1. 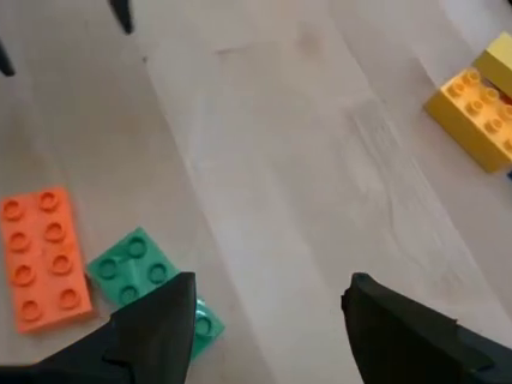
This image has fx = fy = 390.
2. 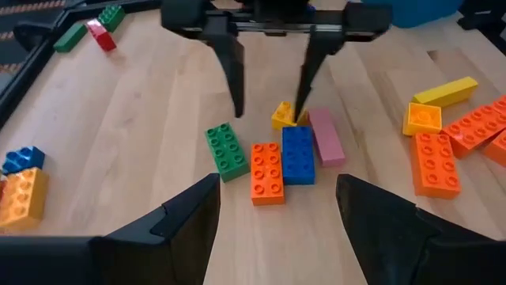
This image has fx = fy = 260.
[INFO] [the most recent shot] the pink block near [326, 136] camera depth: 285 millimetres
